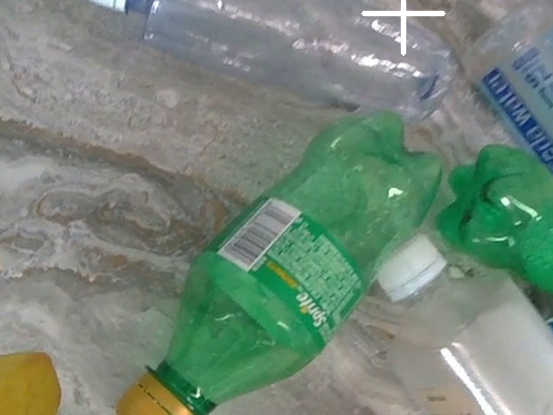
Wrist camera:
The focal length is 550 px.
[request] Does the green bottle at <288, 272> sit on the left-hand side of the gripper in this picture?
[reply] yep
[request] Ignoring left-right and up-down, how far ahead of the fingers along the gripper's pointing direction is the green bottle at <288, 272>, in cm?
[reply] 9.4 cm
